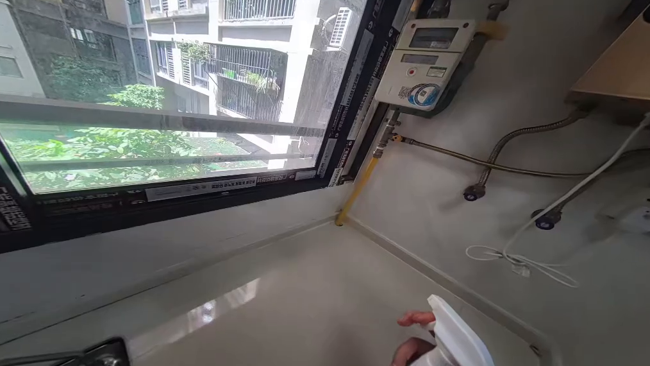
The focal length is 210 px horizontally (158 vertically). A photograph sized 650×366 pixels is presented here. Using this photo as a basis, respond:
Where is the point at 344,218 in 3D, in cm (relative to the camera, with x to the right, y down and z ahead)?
(8.7, 19.8, 88.6)

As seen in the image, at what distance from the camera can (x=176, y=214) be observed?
46.8 centimetres

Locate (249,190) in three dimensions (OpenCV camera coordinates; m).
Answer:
(-0.203, 0.026, 0.590)

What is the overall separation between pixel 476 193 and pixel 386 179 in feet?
0.943

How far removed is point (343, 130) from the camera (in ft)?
2.115

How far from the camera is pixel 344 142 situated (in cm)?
65.7

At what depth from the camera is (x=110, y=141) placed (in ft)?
15.839

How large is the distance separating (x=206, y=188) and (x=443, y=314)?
0.526 meters

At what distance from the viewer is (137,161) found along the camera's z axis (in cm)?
532.0

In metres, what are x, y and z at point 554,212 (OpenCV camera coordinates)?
(0.526, 0.090, 0.432)

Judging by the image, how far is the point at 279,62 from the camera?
4320mm

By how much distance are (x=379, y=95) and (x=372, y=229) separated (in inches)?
23.52

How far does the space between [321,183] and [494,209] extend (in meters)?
0.522

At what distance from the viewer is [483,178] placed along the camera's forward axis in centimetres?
50.3

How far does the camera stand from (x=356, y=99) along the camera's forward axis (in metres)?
0.587

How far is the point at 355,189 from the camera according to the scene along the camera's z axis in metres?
0.831

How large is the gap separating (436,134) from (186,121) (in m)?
0.609
